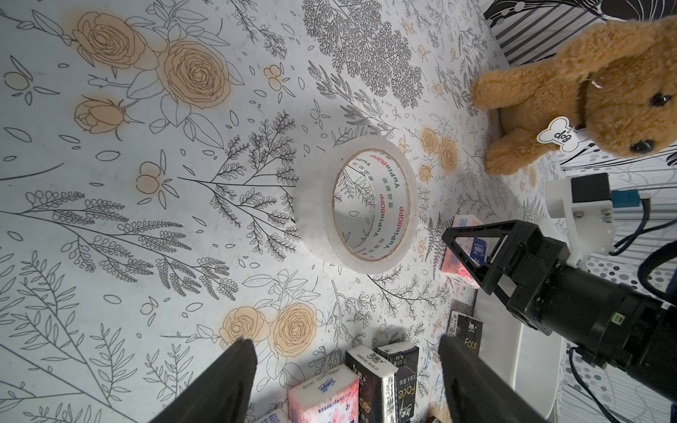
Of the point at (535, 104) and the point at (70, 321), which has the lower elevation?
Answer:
The point at (70, 321) is lower.
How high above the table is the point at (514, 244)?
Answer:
It's 9.2 centimetres up.
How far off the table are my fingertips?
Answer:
The tips are 10.0 centimetres up.
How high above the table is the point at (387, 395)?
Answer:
It's 4.7 centimetres up.
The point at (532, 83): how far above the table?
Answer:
Its height is 6.5 centimetres.
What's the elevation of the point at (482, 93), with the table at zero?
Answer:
Its height is 1.6 centimetres.
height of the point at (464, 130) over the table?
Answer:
It's 0.0 centimetres up.
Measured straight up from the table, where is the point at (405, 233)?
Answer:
It's 4.3 centimetres up.
